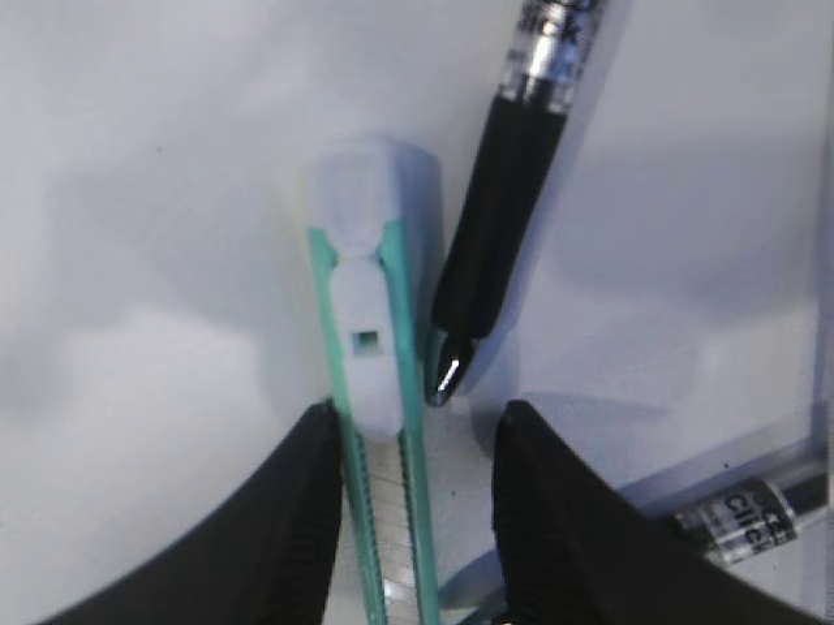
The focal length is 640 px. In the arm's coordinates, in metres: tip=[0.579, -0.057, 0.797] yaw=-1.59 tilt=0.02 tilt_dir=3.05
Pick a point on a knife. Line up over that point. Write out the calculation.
Knife: pixel (373, 430)
Where the gripper would land: (413, 422)
Error right in the picture ≈ -0.007 m
Error up in the picture ≈ 0.005 m
Picture right, in the arm's axes = (cos(yaw), sin(yaw)) = (cos(-1.59), sin(-1.59)) = (-0.019, -1.000)
Picture up, in the arm's axes = (-sin(yaw), cos(yaw)) = (1.000, -0.019)
Move = error right * picture right + error up * picture up = -0.007 * (-0.019, -1.000) + 0.005 * (1.000, -0.019) = (0.005, 0.007) m
Goal = tip + move = (0.579, -0.057) + (0.005, 0.007) = (0.584, -0.050) m
Distance to move = sqrt(0.005^2 + 0.007^2) = 0.009 m
Lined up to begin with (within 0.02 m)? 0.009 < 0.02, so yes
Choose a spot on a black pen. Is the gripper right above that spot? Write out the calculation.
Black pen: pixel (503, 223)
Where the gripper would land: (413, 422)
Error right in the picture ≈ 0.014 m
Error up in the picture ≈ 0.040 m
Picture right, in the arm's axes = (cos(yaw), sin(yaw)) = (cos(-1.59), sin(-1.59)) = (-0.019, -1.000)
Picture up, in the arm's axes = (-sin(yaw), cos(yaw)) = (1.000, -0.019)
Move = error right * picture right + error up * picture up = 0.014 * (-0.019, -1.000) + 0.040 * (1.000, -0.019) = (0.040, -0.015) m
Goal = tip + move = (0.579, -0.057) + (0.040, -0.015) = (0.619, -0.072) m
Distance to move = sqrt(0.040^2 + (-0.015)^2) = 0.043 m
Lined up (within 0.02 m)? 0.043 >= 0.02, so no
